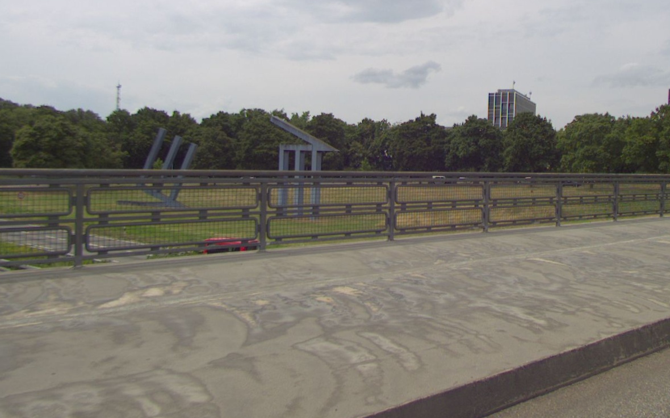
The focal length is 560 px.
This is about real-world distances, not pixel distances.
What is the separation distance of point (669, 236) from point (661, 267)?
3453mm

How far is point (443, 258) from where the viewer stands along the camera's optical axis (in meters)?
7.24

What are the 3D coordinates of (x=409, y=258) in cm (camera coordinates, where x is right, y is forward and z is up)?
(103, 729, -62)

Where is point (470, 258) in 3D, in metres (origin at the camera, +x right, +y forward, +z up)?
(1.85, 7.32, -0.62)

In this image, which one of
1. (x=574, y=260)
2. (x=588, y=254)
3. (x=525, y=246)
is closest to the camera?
(x=574, y=260)

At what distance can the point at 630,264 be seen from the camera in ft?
23.4

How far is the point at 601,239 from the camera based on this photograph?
9.23m

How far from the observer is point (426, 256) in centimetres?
742

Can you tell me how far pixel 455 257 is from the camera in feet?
24.1

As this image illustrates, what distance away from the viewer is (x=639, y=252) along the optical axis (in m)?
8.00

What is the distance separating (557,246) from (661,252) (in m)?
1.50

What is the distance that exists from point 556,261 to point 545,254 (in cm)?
55

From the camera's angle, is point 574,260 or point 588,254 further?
point 588,254

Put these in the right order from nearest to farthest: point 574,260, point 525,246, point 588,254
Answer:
point 574,260
point 588,254
point 525,246

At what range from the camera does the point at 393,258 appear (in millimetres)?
7290

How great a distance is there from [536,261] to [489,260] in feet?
2.10

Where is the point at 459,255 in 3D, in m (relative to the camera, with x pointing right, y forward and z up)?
(1.74, 7.54, -0.60)

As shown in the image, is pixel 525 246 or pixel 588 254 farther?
pixel 525 246

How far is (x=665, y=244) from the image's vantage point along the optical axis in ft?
28.9

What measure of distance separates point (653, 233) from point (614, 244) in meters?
1.97

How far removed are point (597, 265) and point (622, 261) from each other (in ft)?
2.03

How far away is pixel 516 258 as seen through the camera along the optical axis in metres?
7.37
